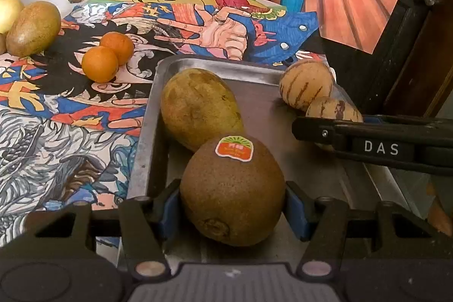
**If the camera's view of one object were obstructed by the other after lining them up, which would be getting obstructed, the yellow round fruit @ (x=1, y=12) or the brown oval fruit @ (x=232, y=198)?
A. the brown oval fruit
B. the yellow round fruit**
B

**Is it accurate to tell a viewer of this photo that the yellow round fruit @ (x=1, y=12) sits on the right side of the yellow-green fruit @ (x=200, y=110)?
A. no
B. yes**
A

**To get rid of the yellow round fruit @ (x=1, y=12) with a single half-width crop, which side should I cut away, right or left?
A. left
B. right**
A

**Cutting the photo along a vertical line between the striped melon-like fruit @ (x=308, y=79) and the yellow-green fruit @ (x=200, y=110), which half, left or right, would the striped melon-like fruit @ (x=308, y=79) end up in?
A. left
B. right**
B

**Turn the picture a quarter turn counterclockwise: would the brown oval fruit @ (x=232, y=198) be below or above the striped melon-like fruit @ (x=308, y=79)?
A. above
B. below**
B

